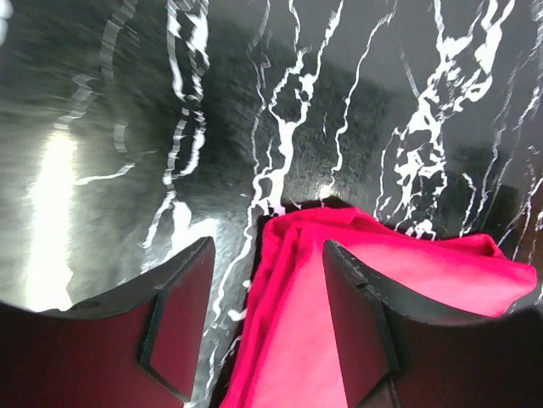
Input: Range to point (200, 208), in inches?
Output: 7.6 in.
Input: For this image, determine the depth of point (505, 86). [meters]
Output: 0.241 m.
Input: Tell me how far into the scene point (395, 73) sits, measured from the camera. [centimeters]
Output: 21.0 cm.
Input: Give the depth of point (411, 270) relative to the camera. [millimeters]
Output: 225 mm.
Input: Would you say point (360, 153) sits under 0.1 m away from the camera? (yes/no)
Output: No.
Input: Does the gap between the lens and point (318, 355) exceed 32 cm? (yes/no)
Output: No.
